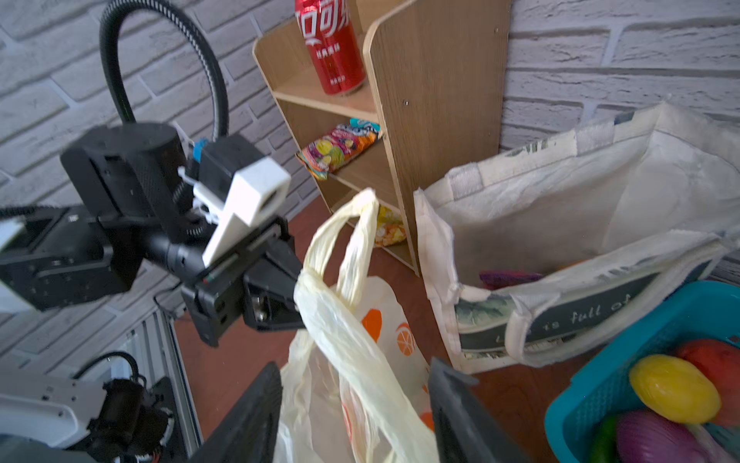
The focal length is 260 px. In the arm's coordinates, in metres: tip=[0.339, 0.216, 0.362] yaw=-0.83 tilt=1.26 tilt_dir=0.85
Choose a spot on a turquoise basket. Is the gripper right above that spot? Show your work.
Turquoise basket: pixel (592, 385)
Spot straight below the gripper: (397, 418)
Gap right in the picture ~ 0.168 m
Gap up in the picture ~ 0.041 m
Picture right, in the arm's axes = (cos(yaw), sin(yaw)) = (cos(-0.83), sin(-0.83)) = (0.675, -0.738)
Picture up, in the arm's axes = (-sin(yaw), cos(yaw)) = (0.738, 0.675)
Move = gap right * picture right + gap up * picture up = 0.168 * (0.675, -0.738) + 0.041 * (0.738, 0.675) = (0.144, -0.096) m
New position = tip + move = (0.339, 0.216) + (0.144, -0.096) = (0.483, 0.120) m
Distance to move = sqrt(0.144**2 + (-0.096)**2) = 0.173 m
Lined up (within 0.02 m)? 0.173 >= 0.02, so no
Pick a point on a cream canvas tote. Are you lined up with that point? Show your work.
Cream canvas tote: pixel (561, 208)
Spot straight below the gripper: (397, 418)
Gap right in the picture ~ 0.232 m
Gap up in the picture ~ 0.236 m
Picture right, in the arm's axes = (cos(yaw), sin(yaw)) = (cos(-0.83), sin(-0.83)) = (0.675, -0.738)
Picture up, in the arm's axes = (-sin(yaw), cos(yaw)) = (0.738, 0.675)
Move = gap right * picture right + gap up * picture up = 0.232 * (0.675, -0.738) + 0.236 * (0.738, 0.675) = (0.331, -0.012) m
New position = tip + move = (0.339, 0.216) + (0.331, -0.012) = (0.670, 0.204) m
Distance to move = sqrt(0.331**2 + (-0.012)**2) = 0.331 m
Lined up (within 0.02 m)? 0.331 >= 0.02, so no
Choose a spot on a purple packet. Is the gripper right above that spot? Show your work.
Purple packet: pixel (508, 276)
Spot straight below the gripper: (397, 418)
Gap right in the picture ~ 0.129 m
Gap up in the picture ~ 0.150 m
Picture right, in the arm's axes = (cos(yaw), sin(yaw)) = (cos(-0.83), sin(-0.83)) = (0.675, -0.738)
Picture up, in the arm's axes = (-sin(yaw), cos(yaw)) = (0.738, 0.675)
Move = gap right * picture right + gap up * picture up = 0.129 * (0.675, -0.738) + 0.150 * (0.738, 0.675) = (0.198, 0.006) m
New position = tip + move = (0.339, 0.216) + (0.198, 0.006) = (0.537, 0.222) m
Distance to move = sqrt(0.198**2 + 0.006**2) = 0.198 m
Lined up (within 0.02 m)? 0.198 >= 0.02, so no
